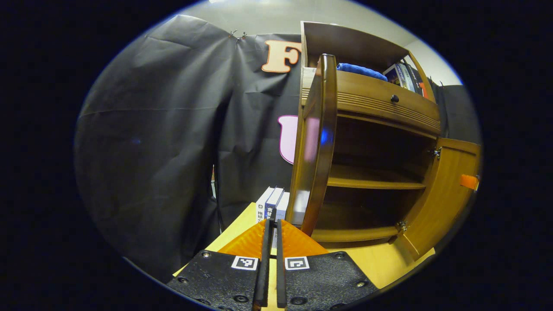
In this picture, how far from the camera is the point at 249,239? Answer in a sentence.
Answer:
The distance from the camera to the point at 249,239 is 9.0 centimetres.
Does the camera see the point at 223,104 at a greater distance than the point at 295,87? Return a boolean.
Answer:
false
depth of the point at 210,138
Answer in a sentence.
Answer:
Measured from the camera, the point at 210,138 is 54.3 centimetres away.
